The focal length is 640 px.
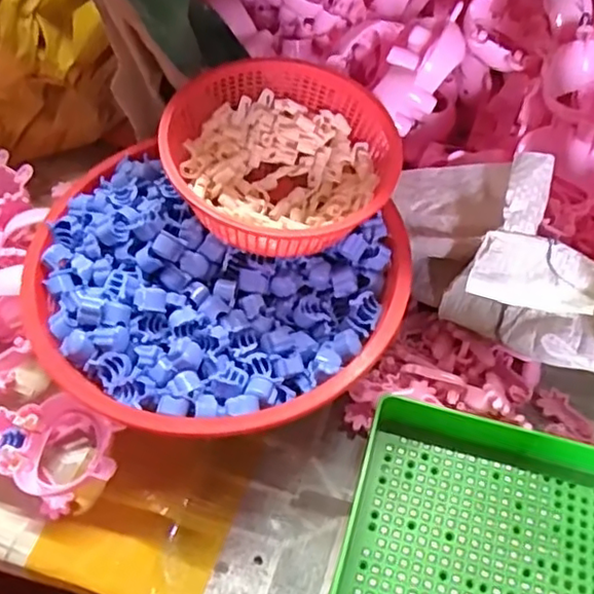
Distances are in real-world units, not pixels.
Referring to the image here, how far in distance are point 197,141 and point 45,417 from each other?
0.192m

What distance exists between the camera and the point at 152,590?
1.143ft

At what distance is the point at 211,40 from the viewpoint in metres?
0.469

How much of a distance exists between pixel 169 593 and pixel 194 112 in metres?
0.277

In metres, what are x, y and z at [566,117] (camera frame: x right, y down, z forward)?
(0.167, -0.111, 0.393)

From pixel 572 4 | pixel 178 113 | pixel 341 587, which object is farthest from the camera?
pixel 572 4

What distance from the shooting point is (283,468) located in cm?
39.0

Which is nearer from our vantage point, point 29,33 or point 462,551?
point 462,551

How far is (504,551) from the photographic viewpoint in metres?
0.349

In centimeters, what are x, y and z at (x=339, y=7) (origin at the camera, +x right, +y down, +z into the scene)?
(3.2, -21.6, 47.2)

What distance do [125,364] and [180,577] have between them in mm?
121

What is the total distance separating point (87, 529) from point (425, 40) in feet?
1.223

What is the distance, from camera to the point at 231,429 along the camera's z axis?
326 mm

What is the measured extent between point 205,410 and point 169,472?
2.76 inches

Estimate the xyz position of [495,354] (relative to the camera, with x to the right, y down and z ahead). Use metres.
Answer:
(0.130, 0.037, 0.416)

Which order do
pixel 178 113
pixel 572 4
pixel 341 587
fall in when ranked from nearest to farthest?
pixel 341 587 → pixel 178 113 → pixel 572 4

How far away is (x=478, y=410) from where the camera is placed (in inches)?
15.36

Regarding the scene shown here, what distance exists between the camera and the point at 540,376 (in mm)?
411

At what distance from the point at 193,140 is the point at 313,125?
0.253 feet

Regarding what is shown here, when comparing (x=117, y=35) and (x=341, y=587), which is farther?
(x=117, y=35)

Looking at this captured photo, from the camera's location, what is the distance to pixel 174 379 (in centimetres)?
34.9

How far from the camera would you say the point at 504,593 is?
1.105ft

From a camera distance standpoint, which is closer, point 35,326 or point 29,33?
point 35,326
